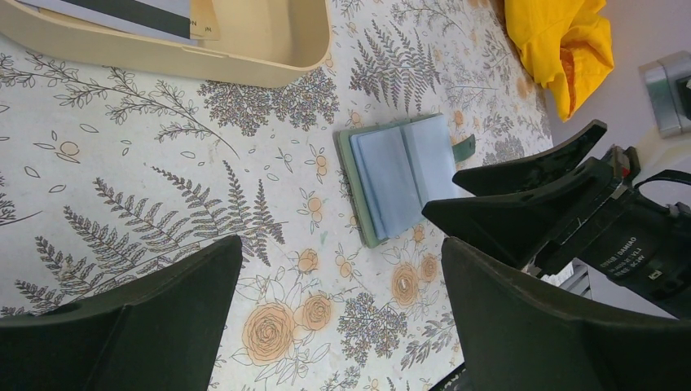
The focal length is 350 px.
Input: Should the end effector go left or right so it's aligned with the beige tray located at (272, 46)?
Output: From what I can see, left.
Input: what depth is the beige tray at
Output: 0.260 metres from the camera.
